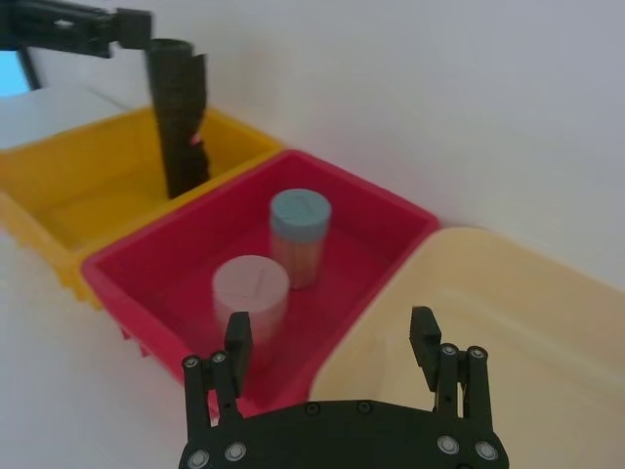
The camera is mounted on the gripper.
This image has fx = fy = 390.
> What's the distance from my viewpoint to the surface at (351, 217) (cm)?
Around 40.2 cm
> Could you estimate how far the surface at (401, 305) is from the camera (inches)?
Around 12.8 in
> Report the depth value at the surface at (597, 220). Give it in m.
Around 0.286 m
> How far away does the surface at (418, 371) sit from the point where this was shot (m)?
Around 0.310 m
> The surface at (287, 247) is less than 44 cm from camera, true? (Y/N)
Y
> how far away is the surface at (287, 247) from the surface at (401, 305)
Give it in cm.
Around 10.8 cm
